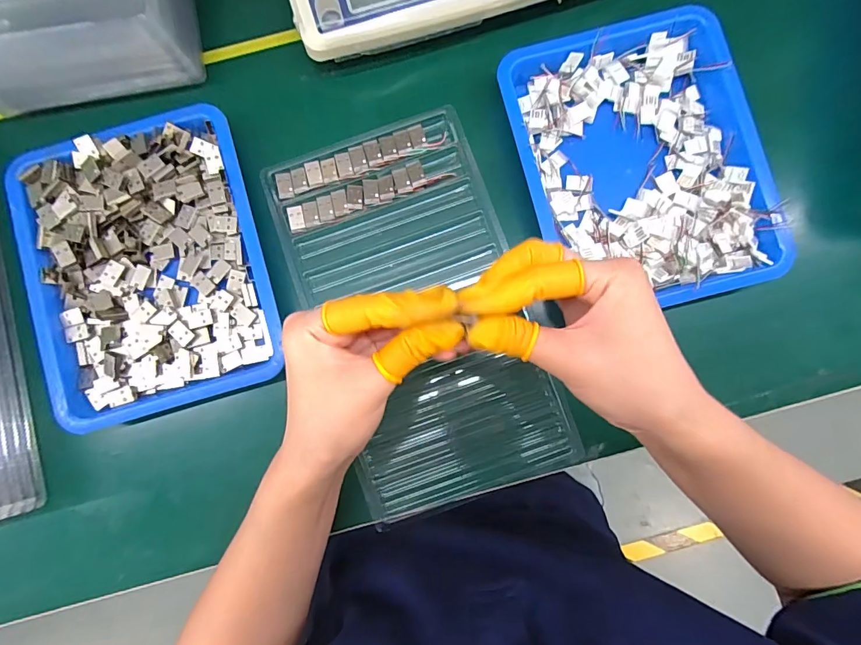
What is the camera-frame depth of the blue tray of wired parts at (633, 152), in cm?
31.7
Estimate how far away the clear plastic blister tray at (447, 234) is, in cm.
33.0
